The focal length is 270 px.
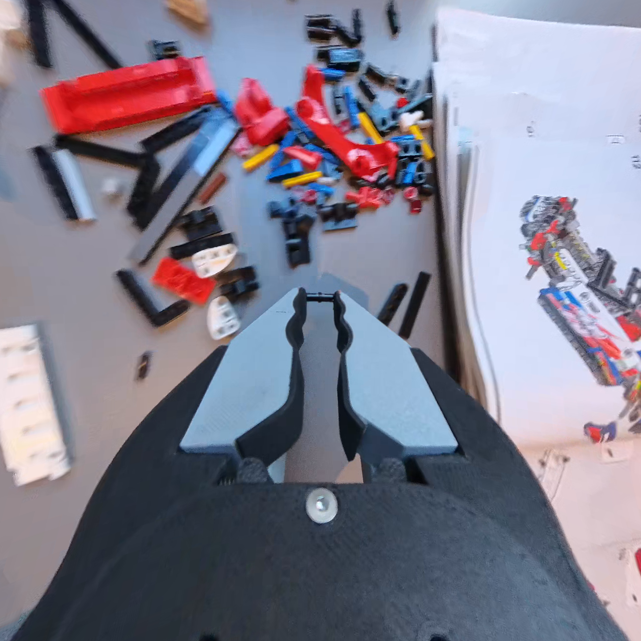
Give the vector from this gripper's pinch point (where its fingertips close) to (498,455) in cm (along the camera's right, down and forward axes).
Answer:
(4.2, 4.5, -9.0)

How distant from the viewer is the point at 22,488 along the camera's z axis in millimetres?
162

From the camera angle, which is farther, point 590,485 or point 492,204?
point 590,485

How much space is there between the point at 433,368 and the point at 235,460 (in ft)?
0.209

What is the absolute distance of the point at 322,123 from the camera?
0.543ft

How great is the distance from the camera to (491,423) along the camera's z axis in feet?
0.229

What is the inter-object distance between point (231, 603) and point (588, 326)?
22.2cm

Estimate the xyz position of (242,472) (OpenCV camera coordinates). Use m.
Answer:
(-0.017, 0.033, 0.058)

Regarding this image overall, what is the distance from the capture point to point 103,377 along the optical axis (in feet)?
0.540

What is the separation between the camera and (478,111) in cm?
17.1

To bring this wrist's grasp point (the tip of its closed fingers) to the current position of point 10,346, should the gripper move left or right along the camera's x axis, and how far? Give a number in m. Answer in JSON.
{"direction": "left", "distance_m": 0.174}

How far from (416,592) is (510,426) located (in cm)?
14.9

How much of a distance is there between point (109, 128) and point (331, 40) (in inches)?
5.69

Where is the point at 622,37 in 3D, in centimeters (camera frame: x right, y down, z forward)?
(21.7, -20.3, 19.3)

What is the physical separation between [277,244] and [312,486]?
0.486ft

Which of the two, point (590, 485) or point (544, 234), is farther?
point (590, 485)

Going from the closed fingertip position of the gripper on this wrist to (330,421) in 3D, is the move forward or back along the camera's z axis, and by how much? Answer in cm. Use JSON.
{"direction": "forward", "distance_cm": 3.4}

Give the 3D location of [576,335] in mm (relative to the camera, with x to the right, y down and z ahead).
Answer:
(156, 9, 164)

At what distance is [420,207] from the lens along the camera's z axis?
0.182m

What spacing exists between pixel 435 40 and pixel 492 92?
5.1cm

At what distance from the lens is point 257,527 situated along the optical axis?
47mm

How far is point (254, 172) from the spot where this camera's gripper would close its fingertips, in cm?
9.0

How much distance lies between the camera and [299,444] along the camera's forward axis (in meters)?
0.185

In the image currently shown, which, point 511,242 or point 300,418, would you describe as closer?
point 300,418

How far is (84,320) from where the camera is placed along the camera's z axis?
161 mm

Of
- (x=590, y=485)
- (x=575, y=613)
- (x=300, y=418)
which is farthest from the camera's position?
(x=590, y=485)

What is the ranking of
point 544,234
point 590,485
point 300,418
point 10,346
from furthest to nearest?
point 590,485
point 544,234
point 10,346
point 300,418
